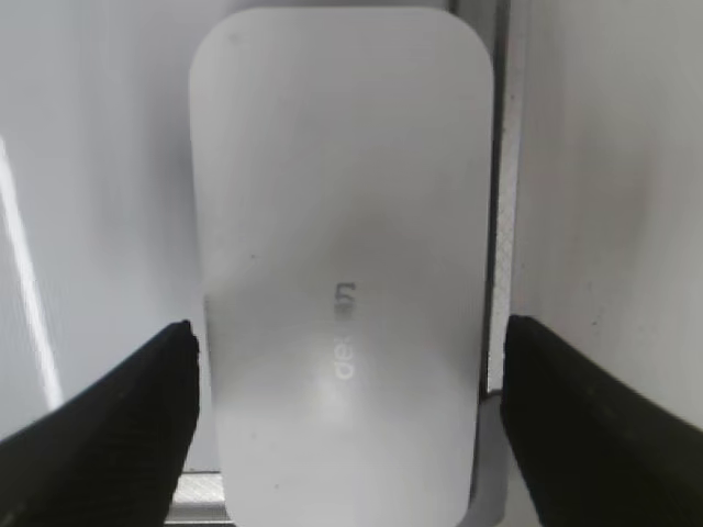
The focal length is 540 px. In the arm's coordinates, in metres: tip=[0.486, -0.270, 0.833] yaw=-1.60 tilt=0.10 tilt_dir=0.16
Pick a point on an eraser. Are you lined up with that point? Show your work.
Eraser: pixel (341, 219)
Spot straight below the gripper: (348, 356)
Gap right in the image ~ -0.002 m
Gap up in the image ~ 0.032 m
Image right, in the arm's axes = (cos(yaw), sin(yaw)) = (cos(-1.60), sin(-1.60)) = (-0.029, -1.000)
Image up, in the arm's axes = (-sin(yaw), cos(yaw)) = (1.000, -0.029)
Move = gap right * image right + gap up * image up = -0.002 * (-0.029, -1.000) + 0.032 * (1.000, -0.029) = (0.032, 0.001) m
Target = tip + move = (0.486, -0.270) + (0.032, 0.001) = (0.518, -0.269) m
Length of the move = sqrt(0.032**2 + 0.001**2) = 0.032 m
Lined up (within 0.02 m)? 0.032 >= 0.02, so no
